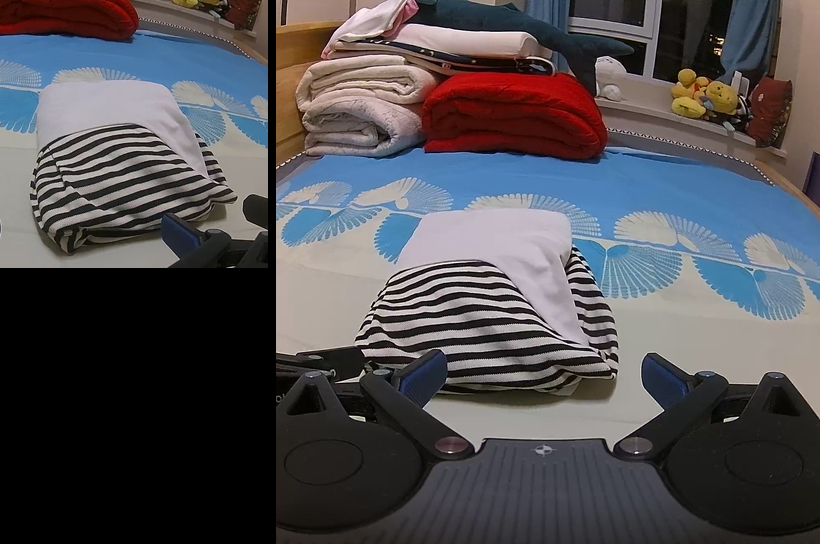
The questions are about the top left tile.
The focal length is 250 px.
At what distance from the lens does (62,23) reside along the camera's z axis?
831 millimetres

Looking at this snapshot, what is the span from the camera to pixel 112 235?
26.8 centimetres

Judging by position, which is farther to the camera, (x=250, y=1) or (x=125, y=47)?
(x=250, y=1)

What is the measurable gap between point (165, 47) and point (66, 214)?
2.967 feet

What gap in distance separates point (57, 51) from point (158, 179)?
600 mm

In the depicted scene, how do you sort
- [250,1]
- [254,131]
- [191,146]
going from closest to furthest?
[191,146]
[254,131]
[250,1]

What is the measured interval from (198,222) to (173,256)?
0.236ft

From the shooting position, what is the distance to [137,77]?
687 mm

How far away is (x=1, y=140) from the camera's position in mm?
369

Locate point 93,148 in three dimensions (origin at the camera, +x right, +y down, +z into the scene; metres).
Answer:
(-0.050, 0.017, 0.300)

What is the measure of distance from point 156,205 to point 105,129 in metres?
0.117

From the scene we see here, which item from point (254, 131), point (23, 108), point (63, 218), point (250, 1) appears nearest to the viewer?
point (63, 218)

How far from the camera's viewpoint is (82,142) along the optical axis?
0.997ft

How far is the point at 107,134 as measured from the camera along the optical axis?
12.37 inches

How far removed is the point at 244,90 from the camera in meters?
0.843

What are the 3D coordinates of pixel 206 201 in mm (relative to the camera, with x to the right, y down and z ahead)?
(97, 85, 306)

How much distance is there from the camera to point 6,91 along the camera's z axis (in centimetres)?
48.8

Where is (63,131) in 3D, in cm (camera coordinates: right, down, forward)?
(-9.1, -0.3, 31.6)

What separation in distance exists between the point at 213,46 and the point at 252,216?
1.258 meters

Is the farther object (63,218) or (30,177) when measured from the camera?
(30,177)

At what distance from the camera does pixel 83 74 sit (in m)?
0.630

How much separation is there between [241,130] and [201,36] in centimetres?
99.1

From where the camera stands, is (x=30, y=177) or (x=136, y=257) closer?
(x=136, y=257)
